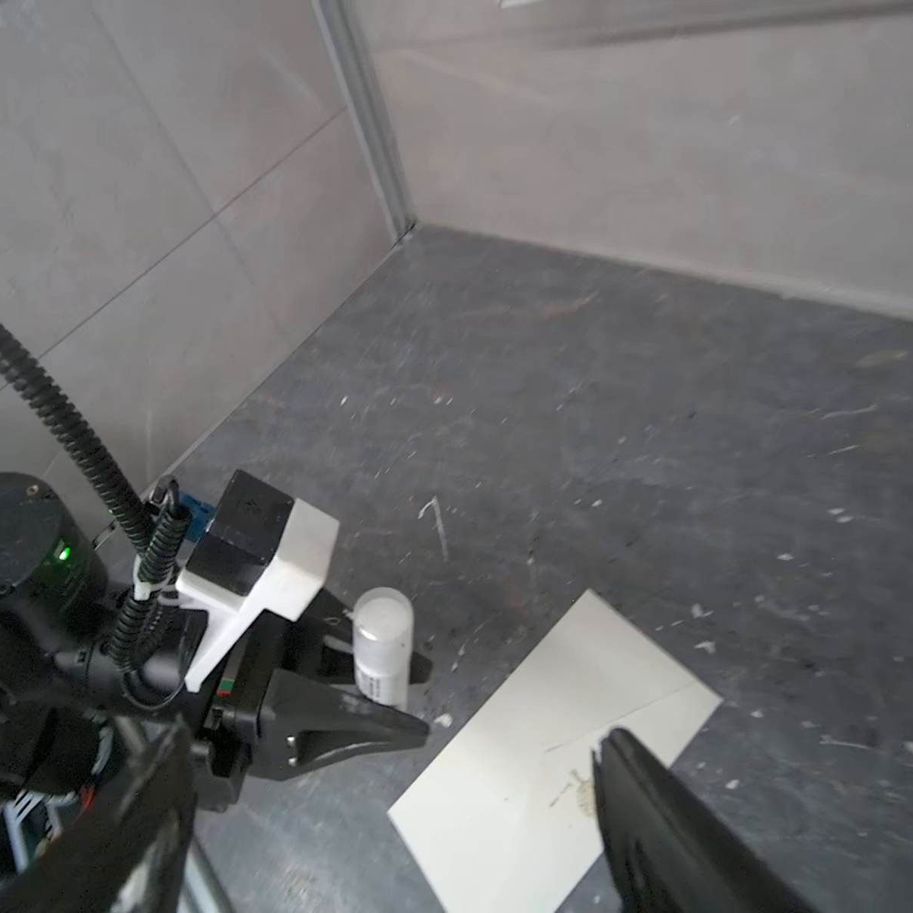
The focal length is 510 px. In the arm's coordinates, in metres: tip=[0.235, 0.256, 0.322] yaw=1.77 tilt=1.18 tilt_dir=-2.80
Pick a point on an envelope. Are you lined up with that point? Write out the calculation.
Envelope: pixel (523, 736)
Spot straight below the gripper: (548, 858)
Offset right in the picture ≈ -0.005 m
Offset up in the picture ≈ 0.067 m
Picture right, in the arm's axes = (cos(yaw), sin(yaw)) = (cos(1.77), sin(1.77)) = (-0.198, 0.980)
Picture up, in the arm's axes = (-sin(yaw), cos(yaw)) = (-0.980, -0.198)
Move = offset right × picture right + offset up × picture up = -0.005 × (-0.198, 0.980) + 0.067 × (-0.980, -0.198) = (-0.065, -0.018) m
Target = tip + move = (0.235, 0.256) + (-0.065, -0.018) = (0.170, 0.238) m
Length of the move = √((-0.065)² + (-0.018)²) = 0.067 m
Lined up (within 0.02 m)? 0.067 ≥ 0.02, so no
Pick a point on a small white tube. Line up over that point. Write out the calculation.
Small white tube: pixel (384, 637)
Spot straight below the gripper: (548, 858)
Offset right in the picture ≈ -0.037 m
Offset up in the picture ≈ 0.063 m
Picture right, in the arm's axes = (cos(yaw), sin(yaw)) = (cos(1.77), sin(1.77)) = (-0.198, 0.980)
Picture up, in the arm's axes = (-sin(yaw), cos(yaw)) = (-0.980, -0.198)
Move = offset right × picture right + offset up × picture up = -0.037 × (-0.198, 0.980) + 0.063 × (-0.980, -0.198) = (-0.054, -0.049) m
Target = tip + move = (0.235, 0.256) + (-0.054, -0.049) = (0.181, 0.207) m
Length of the move = √((-0.054)² + (-0.049)²) = 0.073 m
Lined up to begin with (within 0.02 m)? 0.073 ≥ 0.02, so no
